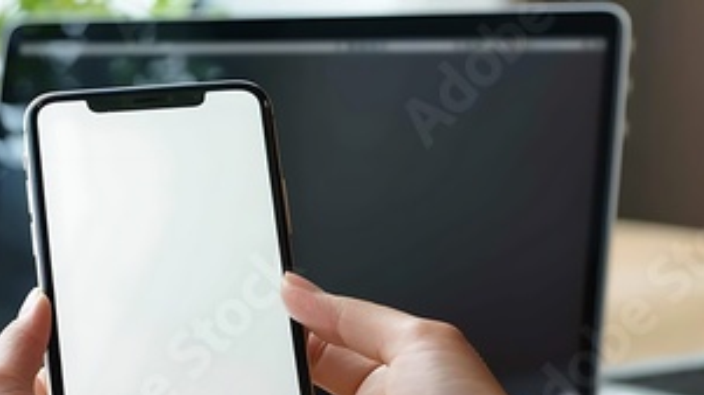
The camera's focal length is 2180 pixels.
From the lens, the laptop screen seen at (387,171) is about 90.4 cm away.
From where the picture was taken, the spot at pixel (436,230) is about 89.7 cm away.
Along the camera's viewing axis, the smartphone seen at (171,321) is 72.1 cm out.
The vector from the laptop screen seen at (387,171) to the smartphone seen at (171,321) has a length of 21.2 cm.
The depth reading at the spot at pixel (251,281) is 72.6 cm.
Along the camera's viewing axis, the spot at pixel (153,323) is 72.0 cm out.
